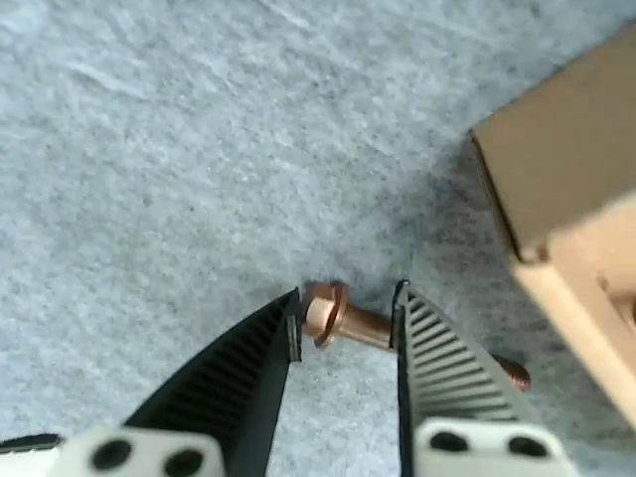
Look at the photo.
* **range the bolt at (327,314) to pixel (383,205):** 3.5 cm
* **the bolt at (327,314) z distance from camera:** 12.7 cm
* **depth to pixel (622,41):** 8.4 cm
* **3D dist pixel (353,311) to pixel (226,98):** 6.9 cm
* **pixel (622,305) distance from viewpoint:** 11.9 cm
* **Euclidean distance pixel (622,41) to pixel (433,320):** 6.8 cm
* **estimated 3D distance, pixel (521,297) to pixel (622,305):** 2.5 cm
